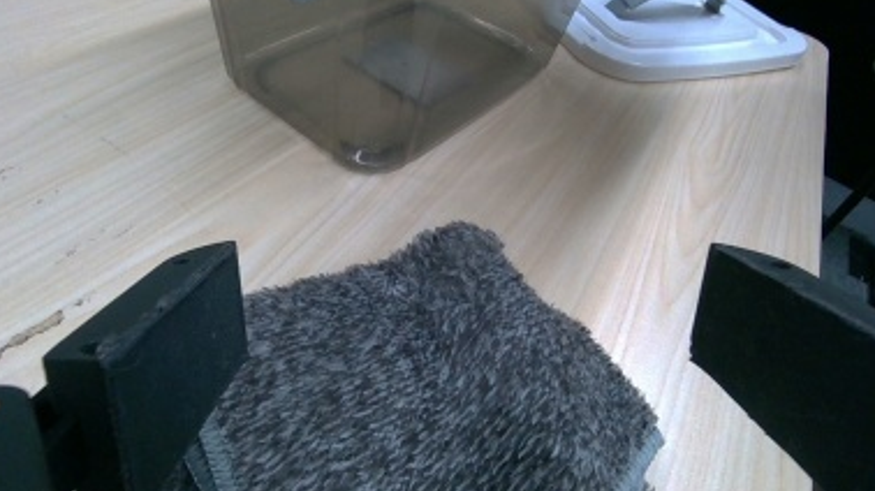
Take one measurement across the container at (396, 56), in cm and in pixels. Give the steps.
Real size ≈ 20.1 cm
Opposite edges: (225, 62), (547, 62)
Size in pixels = 547 − 225 = 322 px
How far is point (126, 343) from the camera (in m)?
0.062
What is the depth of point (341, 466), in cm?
13.8
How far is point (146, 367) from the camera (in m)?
0.065
